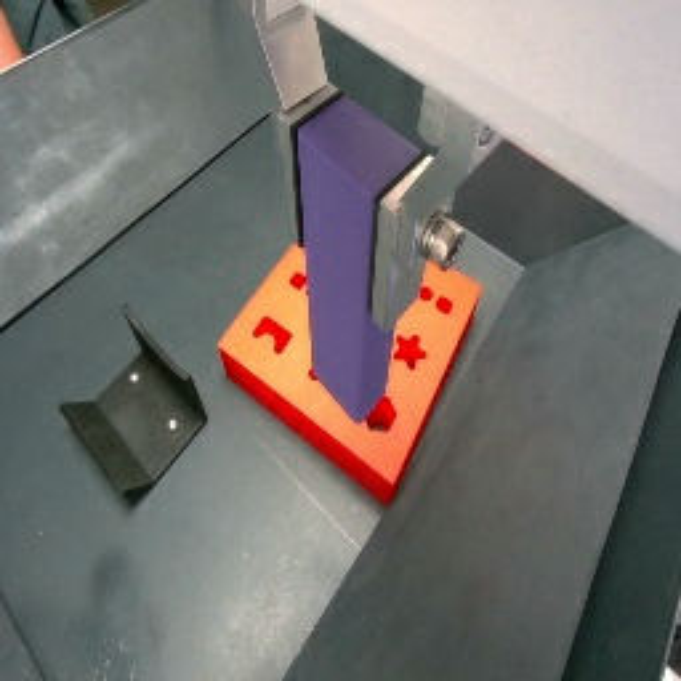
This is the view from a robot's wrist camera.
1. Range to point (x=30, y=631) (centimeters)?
approximately 39.0 centimeters
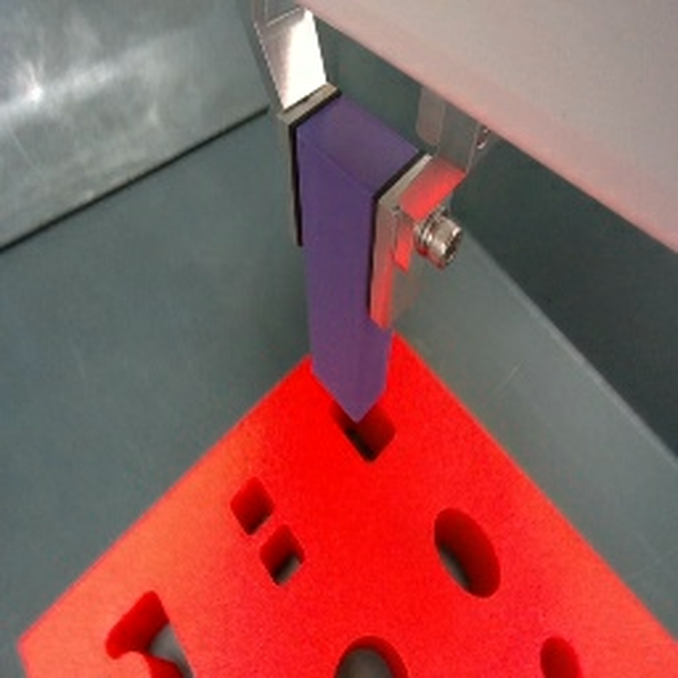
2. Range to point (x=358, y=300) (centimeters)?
approximately 15.1 centimeters
